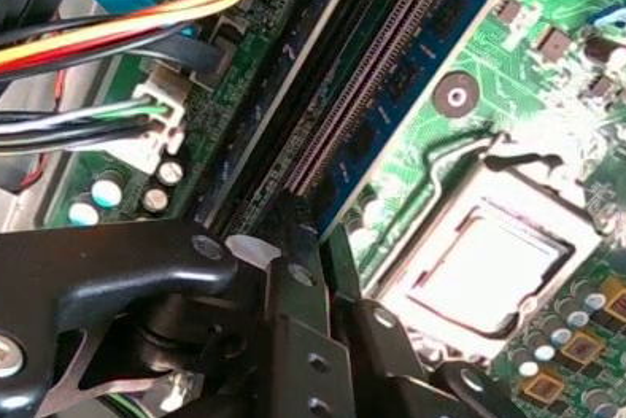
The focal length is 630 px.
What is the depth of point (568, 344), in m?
0.195
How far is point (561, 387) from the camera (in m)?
0.203
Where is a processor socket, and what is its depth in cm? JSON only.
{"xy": [506, 242], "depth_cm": 17.9}
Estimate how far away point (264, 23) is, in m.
0.151
